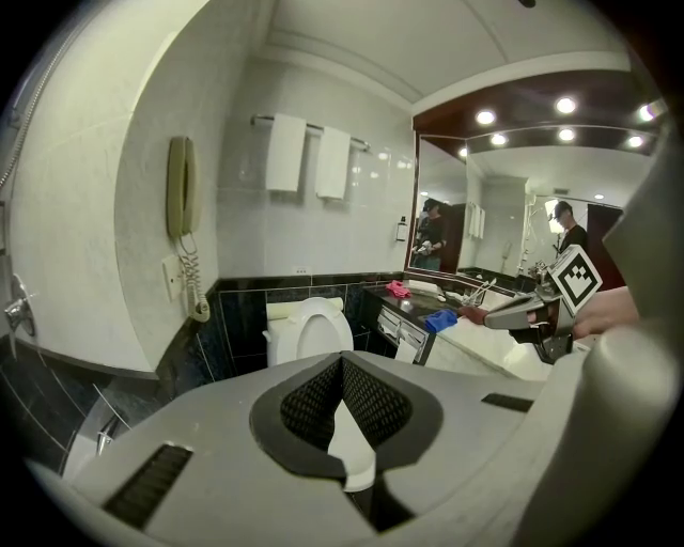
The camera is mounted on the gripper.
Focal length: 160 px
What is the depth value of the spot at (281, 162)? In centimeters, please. The spot at (281, 162) lies at roughly 57.9 cm from the camera.
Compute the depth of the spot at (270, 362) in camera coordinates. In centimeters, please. Relative to the camera, the spot at (270, 362) sits at a depth of 72.5 cm.
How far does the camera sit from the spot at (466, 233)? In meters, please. The spot at (466, 233) has a depth from the camera of 0.965 m.
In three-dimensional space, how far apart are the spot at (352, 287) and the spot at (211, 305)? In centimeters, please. A string stretched from the spot at (352, 287) to the spot at (211, 305) would measure 75.0 cm.
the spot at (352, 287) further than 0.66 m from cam Yep
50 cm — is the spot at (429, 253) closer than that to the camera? Nope
